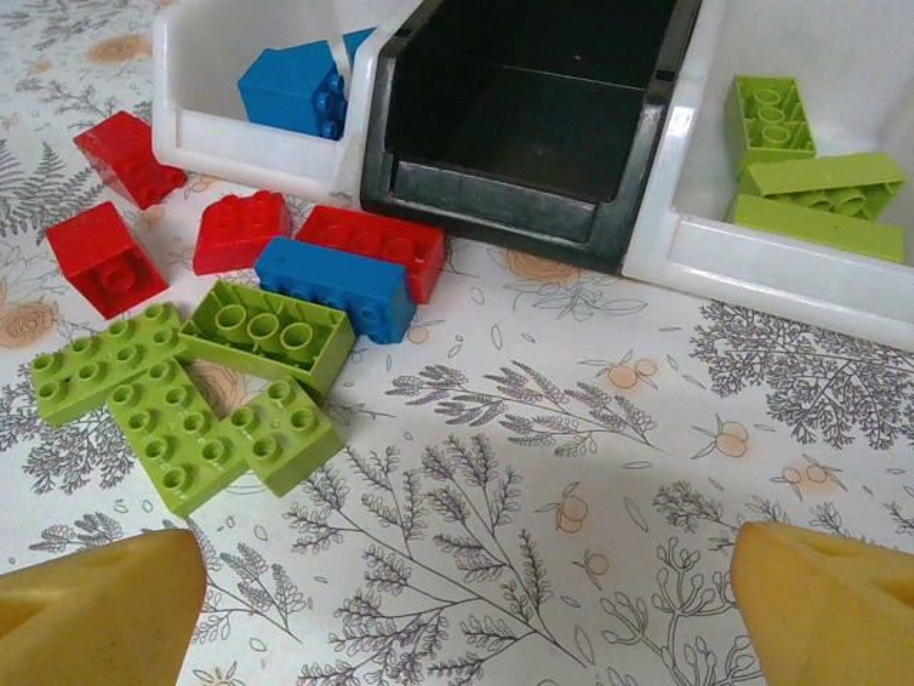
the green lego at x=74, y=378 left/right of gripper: left
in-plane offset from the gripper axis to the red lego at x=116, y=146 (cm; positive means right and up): (-18.0, 4.3)
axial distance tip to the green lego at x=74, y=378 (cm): 13.8
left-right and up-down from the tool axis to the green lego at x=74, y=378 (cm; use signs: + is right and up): (-16.4, -4.1)
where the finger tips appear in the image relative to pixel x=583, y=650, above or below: above
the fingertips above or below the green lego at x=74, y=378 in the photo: below
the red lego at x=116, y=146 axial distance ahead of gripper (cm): 23.6
